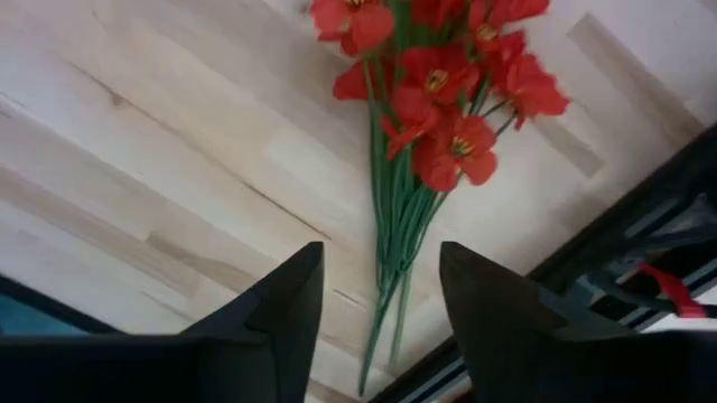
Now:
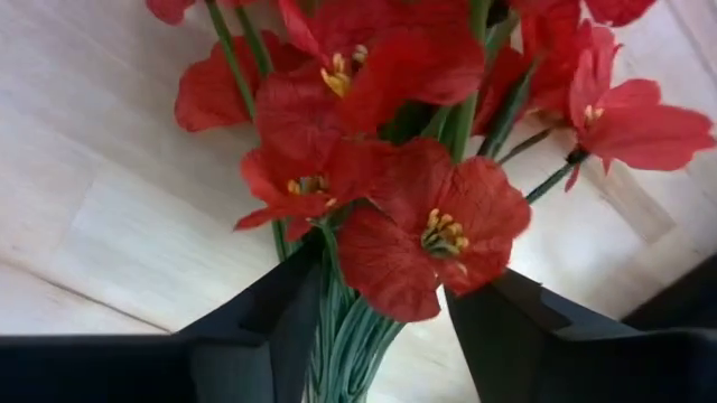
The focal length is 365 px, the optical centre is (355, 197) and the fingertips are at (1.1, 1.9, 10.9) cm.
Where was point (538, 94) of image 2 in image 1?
[495, 83]
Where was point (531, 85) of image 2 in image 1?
[491, 79]
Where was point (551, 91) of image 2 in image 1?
[500, 82]
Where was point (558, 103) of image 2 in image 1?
[503, 86]
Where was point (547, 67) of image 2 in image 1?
[497, 72]
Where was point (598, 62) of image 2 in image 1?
[519, 69]
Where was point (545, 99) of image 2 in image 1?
[498, 85]
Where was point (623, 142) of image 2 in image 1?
[533, 103]
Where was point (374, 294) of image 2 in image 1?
[428, 176]
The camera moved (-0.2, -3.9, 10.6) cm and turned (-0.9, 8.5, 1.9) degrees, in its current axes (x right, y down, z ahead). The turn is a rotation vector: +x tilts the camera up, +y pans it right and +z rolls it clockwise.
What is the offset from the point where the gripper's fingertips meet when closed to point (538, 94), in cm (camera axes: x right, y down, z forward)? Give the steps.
Match in image 1: (495, 83)
Lens distortion: small
Corrected for the turn = (495, 83) rotated by (0.9, -8.5, -1.9) degrees = (433, 78)
Disparity in x = 433 - 538 = -105 px
Pixels from centre = 433 - 355 = 78 px
Depth = (focal length * move right - pixels from centre * move ahead) / disparity = (365 * (-0.2) - 78 * 10.6) / (-105) = (-73 - 826.8) / (-105) = -899.8 / (-105) = 8.6 cm
Right of the camera = (x - centre x) * depth / focal length = (538 - 355) * 8.6 / 365 = 4.3 cm
Down from the camera = (y - centre y) * depth / focal length = (94 - 197) * 8.6 / 365 = -2.4 cm
Offset = (right, down, depth) - fingertips = (4.3, -2.4, 8.6) - (1.1, 1.9, 10.9) = (3.2, -4.3, -2.3) cm
Between the fingers? no
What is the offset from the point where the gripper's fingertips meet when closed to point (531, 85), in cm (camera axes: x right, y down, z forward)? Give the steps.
Match in image 1: (491, 79)
Lens distortion: small
Corrected for the turn = (491, 79) rotated by (0.9, -8.5, -1.9) degrees = (429, 74)
Disparity in x = 429 - 531 = -102 px
Pixels from centre = 429 - 355 = 74 px
Depth = (focal length * move right - pixels from centre * move ahead) / disparity = (365 * (-0.2) - 74 * 10.6) / (-102) = (-73 - 784.4) / (-102) = -857.4 / (-102) = 8.4 cm
Right of the camera = (x - centre x) * depth / focal length = (531 - 355) * 8.4 / 365 = 4.1 cm
Down from the camera = (y - centre y) * depth / focal length = (85 - 197) * 8.4 / 365 = -2.6 cm
Offset = (right, down, depth) - fingertips = (4.1, -2.6, 8.4) - (1.1, 1.9, 10.9) = (3.0, -4.5, -2.5) cm
Between the fingers? no
